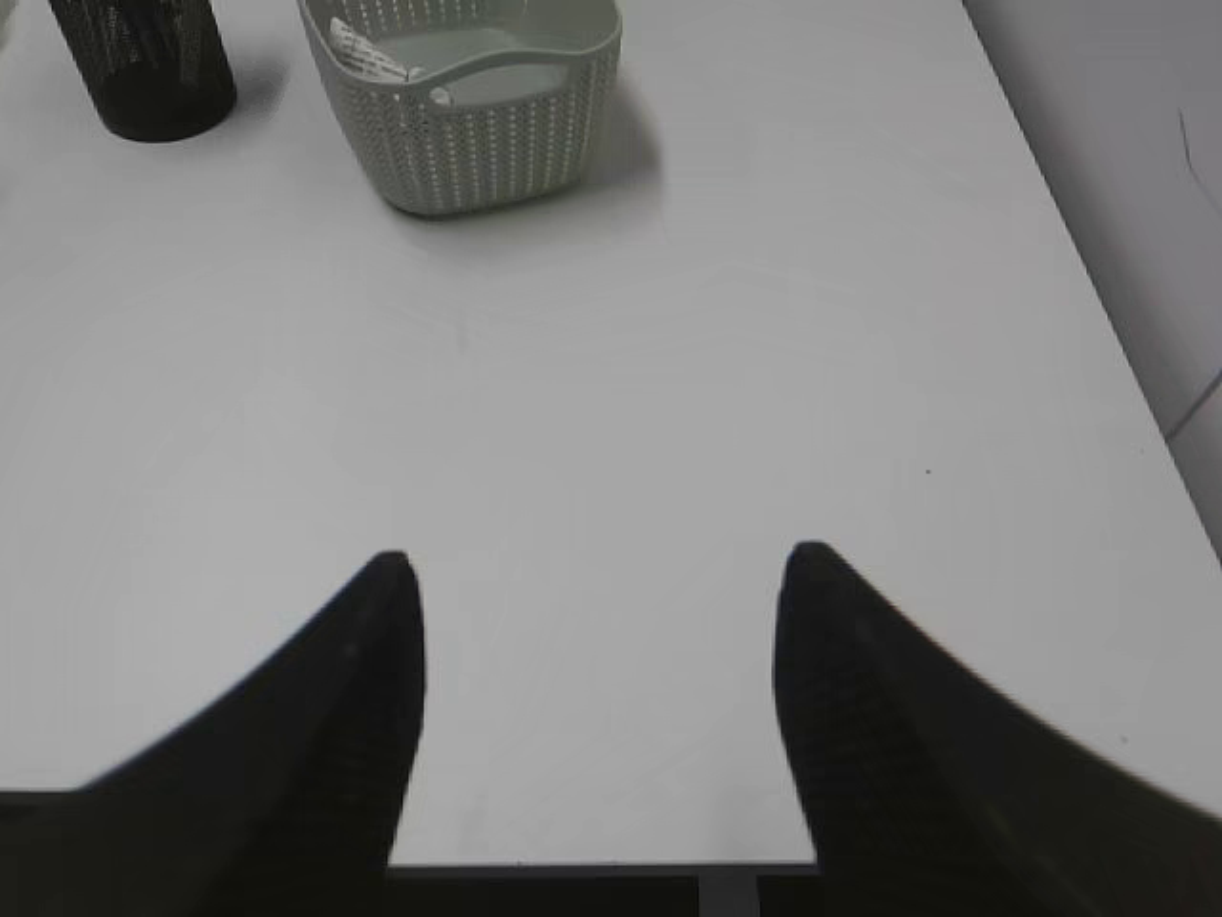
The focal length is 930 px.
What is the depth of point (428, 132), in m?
0.444
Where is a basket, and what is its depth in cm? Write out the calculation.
Location: (493, 123)
Edge pixels: (333, 107), (604, 107)
Apparent span = 604 - 333 = 271 px
Actual span ≈ 13.3 cm
Depth = focal length × actual span / apparent span = 930 × 13.3 / 271 = 45.6 cm
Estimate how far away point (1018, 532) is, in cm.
39.0
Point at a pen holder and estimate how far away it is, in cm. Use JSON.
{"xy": [149, 56], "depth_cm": 50.0}
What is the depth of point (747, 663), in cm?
35.1
